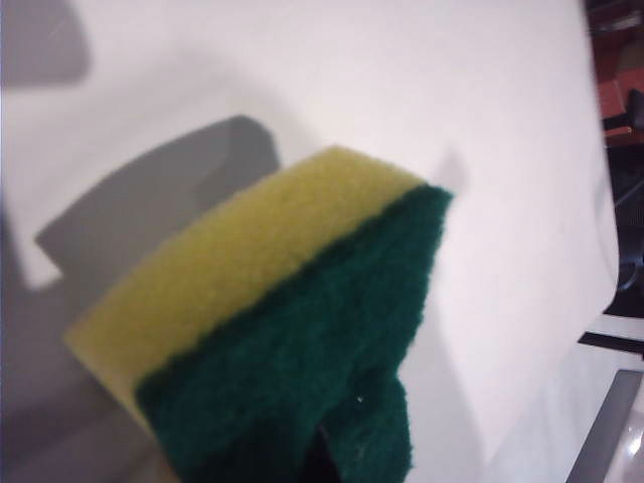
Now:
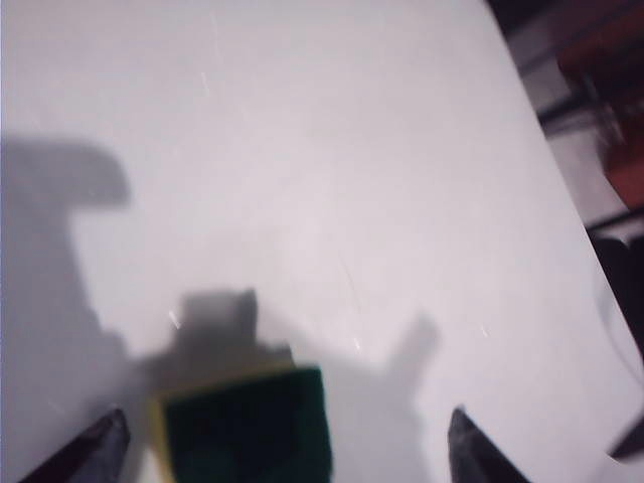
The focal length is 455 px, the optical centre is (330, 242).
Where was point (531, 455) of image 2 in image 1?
[525, 332]
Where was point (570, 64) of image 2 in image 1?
out of view
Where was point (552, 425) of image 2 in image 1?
[545, 305]
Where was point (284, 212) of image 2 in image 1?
out of view
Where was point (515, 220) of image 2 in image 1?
[545, 77]
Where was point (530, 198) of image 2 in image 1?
[560, 56]
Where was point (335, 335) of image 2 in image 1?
hidden
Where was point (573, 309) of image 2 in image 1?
[576, 191]
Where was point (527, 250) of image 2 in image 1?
[550, 115]
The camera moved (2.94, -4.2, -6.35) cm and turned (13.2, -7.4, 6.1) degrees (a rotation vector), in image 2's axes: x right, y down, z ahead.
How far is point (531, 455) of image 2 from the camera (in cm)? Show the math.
Same point in image 1: (525, 332)
Lens distortion: small
Without the rotation = (525, 332) rotated by (-13.2, 7.4, -6.1) degrees = (633, 431)
Shift in x = 633 − 531 = 102 px
Pixels from centre = 633 − 330 = 303 px
Depth = (focal length × move right − pixels from centre × move ahead) / shift = (455 × 2.94 − 303 × (-6.35)) / 102 = (1337.7 − (-1924.05)) / 102 = 3261.75 / 102 = 32.0 cm
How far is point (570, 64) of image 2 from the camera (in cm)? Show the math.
Same point in image 1: out of view, so can't triangulate
Estimated depth ≈ 249.6 cm
